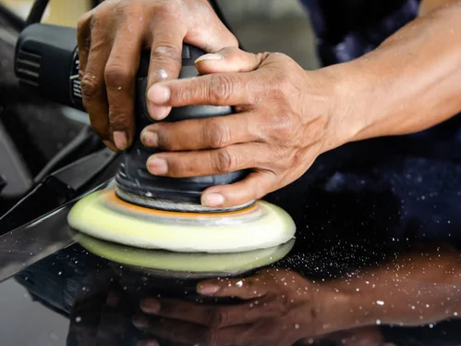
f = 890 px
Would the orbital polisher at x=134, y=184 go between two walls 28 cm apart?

Yep.

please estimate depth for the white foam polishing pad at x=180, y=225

The white foam polishing pad at x=180, y=225 sits about 66.5 cm away.

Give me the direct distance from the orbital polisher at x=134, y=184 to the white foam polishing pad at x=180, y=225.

Straight line: 5.4 cm.

